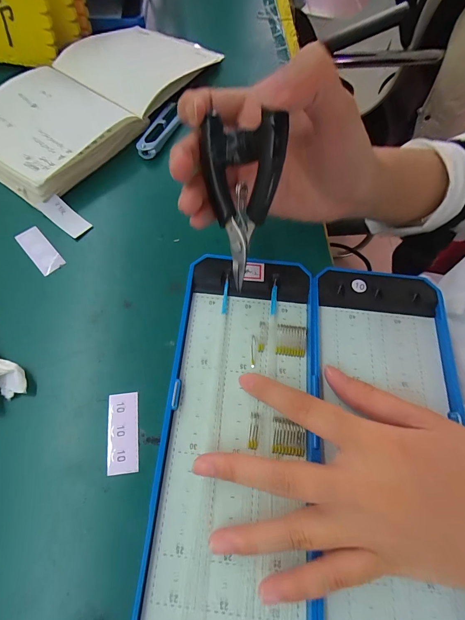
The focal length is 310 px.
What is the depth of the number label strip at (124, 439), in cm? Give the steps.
Edges: (122, 393), (122, 475)
Actual size across the line of sight ~ 5.0 cm
Size in pixels = 475 - 393 = 82 px
Depth = focal length * actual size / size in pixels = 310 * 5.0 / 82 = 18.9 cm
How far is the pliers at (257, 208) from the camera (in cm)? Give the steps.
Edges: (238, 130), (238, 291)
Actual size across the line of sight ~ 9.3 cm
Size in pixels = 291 - 130 = 161 px
Depth = focal length * actual size / size in pixels = 310 * 9.3 / 161 = 17.9 cm
